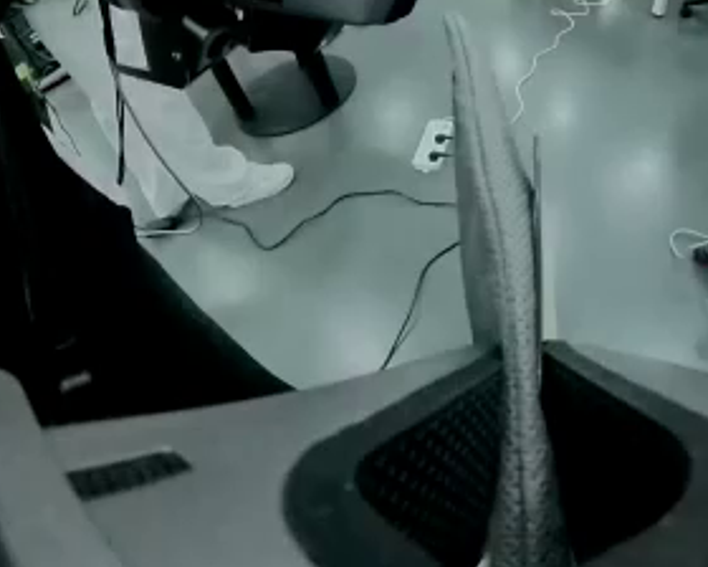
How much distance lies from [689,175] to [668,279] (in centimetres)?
41.8

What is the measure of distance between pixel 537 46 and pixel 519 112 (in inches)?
19.89

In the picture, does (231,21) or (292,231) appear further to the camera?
(292,231)

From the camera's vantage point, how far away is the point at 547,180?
1.069 metres

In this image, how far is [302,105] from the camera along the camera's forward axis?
1.606 m

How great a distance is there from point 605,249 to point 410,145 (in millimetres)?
769

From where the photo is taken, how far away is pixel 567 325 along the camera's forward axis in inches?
34.86

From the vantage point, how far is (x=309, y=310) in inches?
46.13

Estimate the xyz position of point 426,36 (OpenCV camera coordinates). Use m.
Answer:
(0.276, -1.201, 1.641)

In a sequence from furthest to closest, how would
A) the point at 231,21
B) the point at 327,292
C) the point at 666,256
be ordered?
the point at 327,292
the point at 666,256
the point at 231,21

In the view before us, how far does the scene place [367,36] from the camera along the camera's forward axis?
1.780 m

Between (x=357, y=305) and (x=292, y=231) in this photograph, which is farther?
(x=292, y=231)

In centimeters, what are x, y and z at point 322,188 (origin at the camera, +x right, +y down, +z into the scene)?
(-11.8, -31.7, 136.3)

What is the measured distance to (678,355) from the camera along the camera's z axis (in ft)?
2.420

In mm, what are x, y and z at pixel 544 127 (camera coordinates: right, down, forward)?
(651, -537, 1160)

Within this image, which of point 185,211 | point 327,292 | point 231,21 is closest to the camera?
point 231,21

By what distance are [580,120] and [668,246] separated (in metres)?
0.593

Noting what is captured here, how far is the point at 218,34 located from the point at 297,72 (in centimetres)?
180.2

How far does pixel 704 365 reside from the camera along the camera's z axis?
0.700 m

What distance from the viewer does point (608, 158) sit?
40.10 inches

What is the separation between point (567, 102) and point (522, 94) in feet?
0.623

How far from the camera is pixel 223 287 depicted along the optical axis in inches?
51.73

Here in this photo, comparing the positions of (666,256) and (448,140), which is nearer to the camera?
(666,256)
